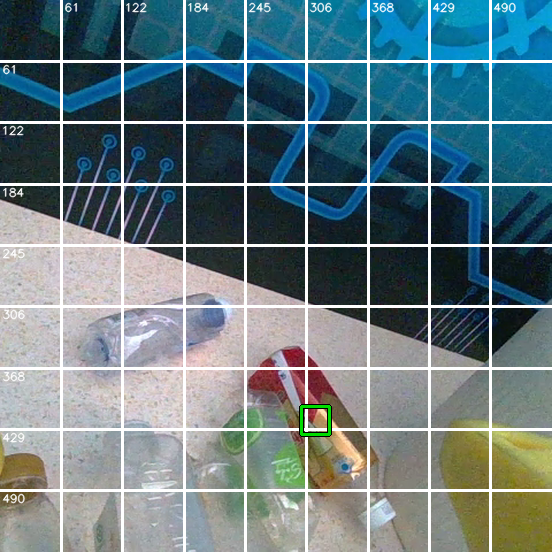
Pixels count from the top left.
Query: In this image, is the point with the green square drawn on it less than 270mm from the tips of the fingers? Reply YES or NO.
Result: NO
